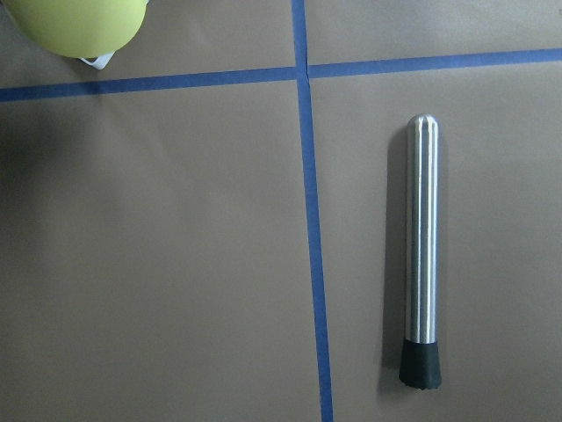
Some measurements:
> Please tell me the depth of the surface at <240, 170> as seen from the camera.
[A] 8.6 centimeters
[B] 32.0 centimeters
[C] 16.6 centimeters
[B]
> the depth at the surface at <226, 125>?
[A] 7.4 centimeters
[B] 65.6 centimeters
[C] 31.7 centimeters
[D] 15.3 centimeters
[C]
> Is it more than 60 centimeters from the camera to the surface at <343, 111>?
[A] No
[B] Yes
[A]
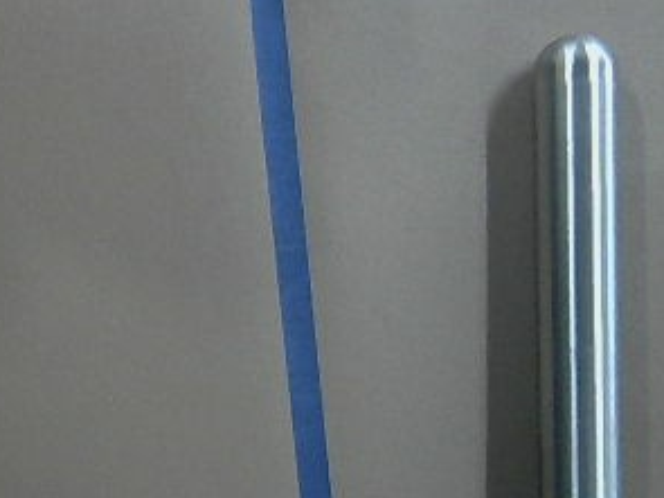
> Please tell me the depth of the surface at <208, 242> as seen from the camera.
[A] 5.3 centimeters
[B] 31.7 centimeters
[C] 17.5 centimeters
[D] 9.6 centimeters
[B]
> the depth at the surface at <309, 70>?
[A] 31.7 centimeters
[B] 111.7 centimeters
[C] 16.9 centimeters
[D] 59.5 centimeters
[A]
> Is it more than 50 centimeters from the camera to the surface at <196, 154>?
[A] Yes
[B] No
[B]
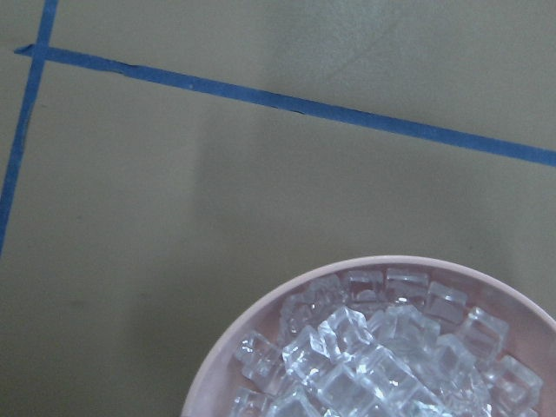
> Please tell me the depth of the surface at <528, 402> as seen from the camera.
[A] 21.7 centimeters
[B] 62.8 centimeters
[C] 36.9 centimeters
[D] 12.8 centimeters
[A]
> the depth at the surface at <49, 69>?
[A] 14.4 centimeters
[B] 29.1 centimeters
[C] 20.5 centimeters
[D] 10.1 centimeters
[B]
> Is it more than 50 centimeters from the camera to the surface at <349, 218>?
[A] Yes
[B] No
[B]
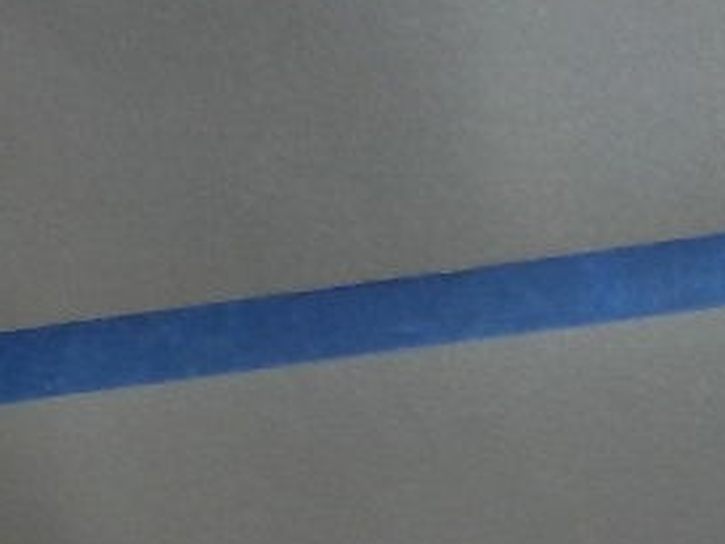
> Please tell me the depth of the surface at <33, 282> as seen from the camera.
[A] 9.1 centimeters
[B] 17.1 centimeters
[B]
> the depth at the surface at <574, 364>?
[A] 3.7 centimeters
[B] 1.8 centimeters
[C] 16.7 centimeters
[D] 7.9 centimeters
[C]
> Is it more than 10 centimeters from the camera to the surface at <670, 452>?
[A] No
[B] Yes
[B]
